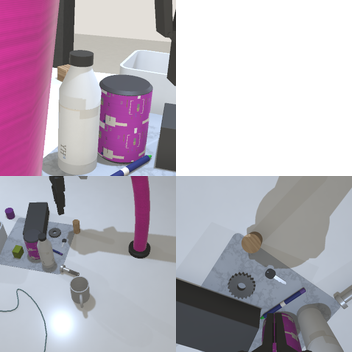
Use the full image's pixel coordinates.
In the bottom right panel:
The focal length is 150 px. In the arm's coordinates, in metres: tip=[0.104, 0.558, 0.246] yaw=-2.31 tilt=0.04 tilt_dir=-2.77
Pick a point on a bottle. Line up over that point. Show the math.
Bottle: pixel (316, 330)
Going straight down, the gripper lands at: (271, 272)
Error right in the image ≈ 0.074 m
Error up in the image ≈ -0.078 m
Image right, in the arm's axes = (cos(yaw), sin(yaw)) = (cos(-2.31), sin(-2.31)) = (-0.674, -0.739)
Image up, in the arm's axes = (-sin(yaw), cos(yaw)) = (0.739, -0.674)
Move = error right · image right + error up · image up = 0.074 · (-0.674, -0.739) + (-0.078) · (0.739, -0.674) = (-0.108, -0.002) m
New position = tip + move = (0.104, 0.558) + (-0.108, -0.002) = (-0.004, 0.556) m
Length of the move = √((-0.108)² + (-0.002)²) = 0.108 m
Lined up to begin with (within 0.02 m)? 0.108 ≥ 0.02, so no
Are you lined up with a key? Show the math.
Key: pixel (273, 275)
Going straight down, the gripper lands at: (271, 272)
Error right in the image ≈ 0.004 m
Error up in the image ≈ -0.006 m
Image right, in the arm's axes = (cos(yaw), sin(yaw)) = (cos(-2.31), sin(-2.31)) = (-0.674, -0.739)
Image up, in the arm's axes = (-sin(yaw), cos(yaw)) = (0.739, -0.674)
Move = error right · image right + error up · image up = 0.004 · (-0.674, -0.739) + (-0.006) · (0.739, -0.674) = (-0.007, 0.001) m
New position = tip + move = (0.104, 0.558) + (-0.007, 0.001) = (0.097, 0.559) m
Length of the move = √((-0.007)² + 0.001²) = 0.007 m
Lined up (within 0.02 m)? 0.007 < 0.02, so yes
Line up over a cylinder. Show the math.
Cylinder: pixel (252, 242)
Going straight down, the gripper lands at: (271, 272)
Error right in the image ≈ -0.030 m
Error up in the image ≈ 0.069 m
Image right, in the arm's axes = (cos(yaw), sin(yaw)) = (cos(-2.31), sin(-2.31)) = (-0.674, -0.739)
Image up, in the arm's axes = (-sin(yaw), cos(yaw)) = (0.739, -0.674)
Move = error right · image right + error up · image up = -0.030 · (-0.674, -0.739) + 0.069 · (0.739, -0.674) = (0.071, -0.024) m
New position = tip + move = (0.104, 0.558) + (0.071, -0.024) = (0.175, 0.534) m
Length of the move = √(0.071² + (-0.024)²) = 0.075 m
Lined up to begin with (within 0.02 m)? 0.075 ≥ 0.02, so no
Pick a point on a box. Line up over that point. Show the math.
Box: pixel (204, 318)
Going straight down, the gripper lands at: (271, 272)
Error right in the image ≈ -0.117 m
Error up in the image ≈ -0.060 m
Image right, in the arm's axes = (cos(yaw), sin(yaw)) = (cos(-2.31), sin(-2.31)) = (-0.674, -0.739)
Image up, in the arm's axes = (-sin(yaw), cos(yaw)) = (0.739, -0.674)
Move = error right · image right + error up · image up = -0.117 · (-0.674, -0.739) + (-0.060) · (0.739, -0.674) = (0.035, 0.127) m
New position = tip + move = (0.104, 0.558) + (0.035, 0.127) = (0.139, 0.685) m
Length of the move = √(0.035² + 0.127²) = 0.132 m
Lined up to begin with (within 0.02 m)? 0.132 ≥ 0.02, so no
